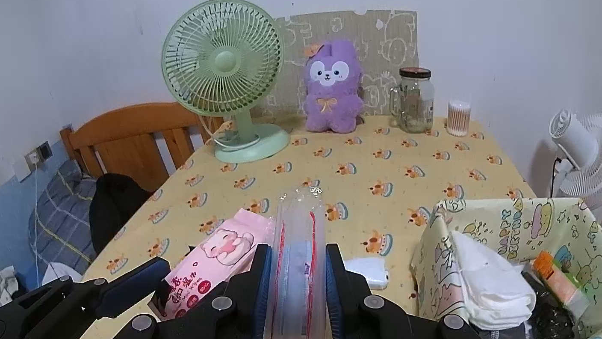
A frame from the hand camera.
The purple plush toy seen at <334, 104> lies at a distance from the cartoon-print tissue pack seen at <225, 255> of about 484 mm.
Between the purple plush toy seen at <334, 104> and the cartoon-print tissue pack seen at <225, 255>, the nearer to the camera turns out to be the cartoon-print tissue pack.
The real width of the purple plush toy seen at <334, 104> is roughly 120 mm.
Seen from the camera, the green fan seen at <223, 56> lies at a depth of 378 mm.
